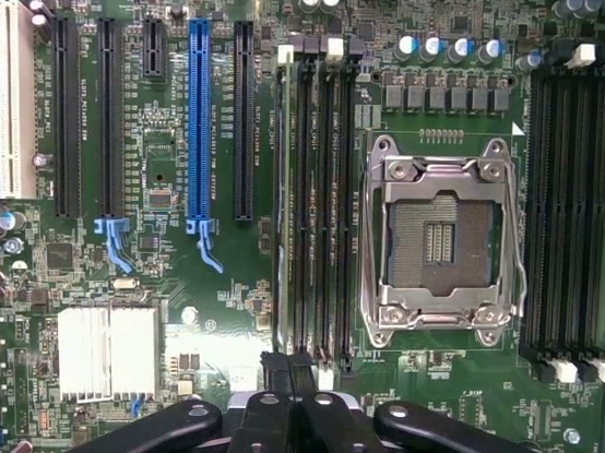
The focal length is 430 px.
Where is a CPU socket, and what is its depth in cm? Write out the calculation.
Location: (441, 267)
Edges: (442, 157), (442, 329)
Size in the image = 329 - 157 = 172 px
Real size ≈ 8.4 cm
Depth = focal length · real size / size in the image = 430 · 8.4 / 172 = 21.0 cm
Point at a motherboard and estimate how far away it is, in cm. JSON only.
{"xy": [347, 166], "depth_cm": 20.7}
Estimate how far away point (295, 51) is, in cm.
19.7
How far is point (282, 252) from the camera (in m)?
0.209
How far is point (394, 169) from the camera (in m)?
0.206
